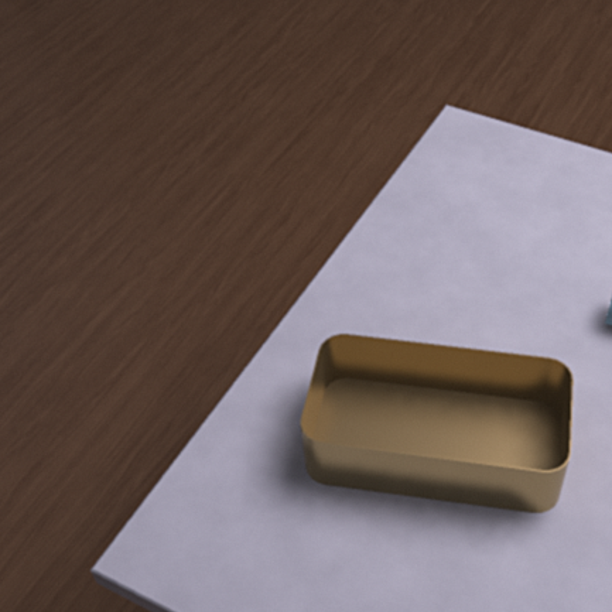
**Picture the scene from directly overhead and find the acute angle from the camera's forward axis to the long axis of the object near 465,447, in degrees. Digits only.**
74

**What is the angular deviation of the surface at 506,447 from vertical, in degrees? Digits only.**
90

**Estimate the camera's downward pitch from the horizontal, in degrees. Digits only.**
47

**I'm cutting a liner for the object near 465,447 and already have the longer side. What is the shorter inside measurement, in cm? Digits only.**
13.5

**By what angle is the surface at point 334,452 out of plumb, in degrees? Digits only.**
0

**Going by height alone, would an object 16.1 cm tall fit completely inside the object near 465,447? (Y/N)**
N

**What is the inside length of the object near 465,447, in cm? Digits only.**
25.6

